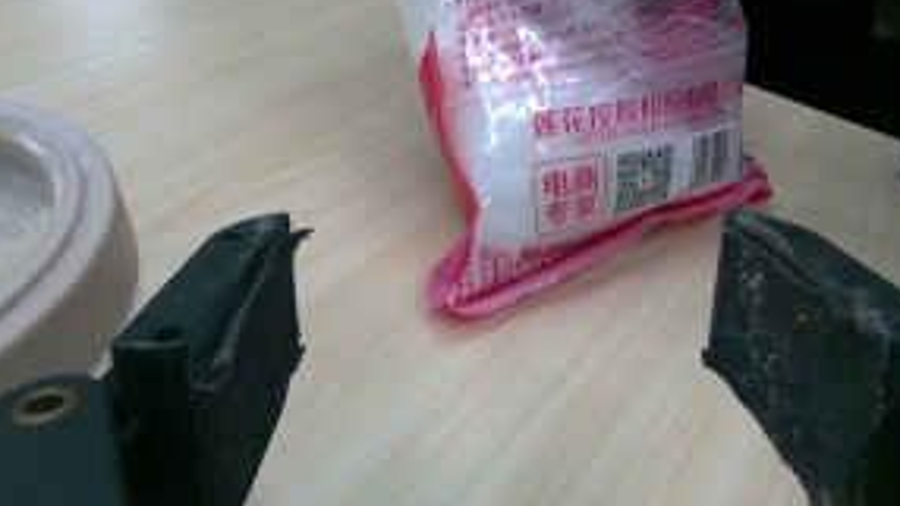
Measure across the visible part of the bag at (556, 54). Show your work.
Physical size ≈ 12.3 cm
Edges: (421, 75), (744, 26)
Apparent size = √((744 − 421)² + (75 − 26)²) = 327 px
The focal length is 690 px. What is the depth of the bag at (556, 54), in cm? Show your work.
Depth = focal length × physical size / apparent size = 690 × 12.3 / 327 = 26.0 cm
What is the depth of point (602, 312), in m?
0.23
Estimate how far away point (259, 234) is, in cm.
8.9
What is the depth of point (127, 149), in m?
0.27
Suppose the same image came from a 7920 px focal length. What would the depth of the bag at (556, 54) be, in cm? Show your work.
Depth = focal length × physical size / apparent size = 7920 × 12.3 / 327 = 297.9 cm
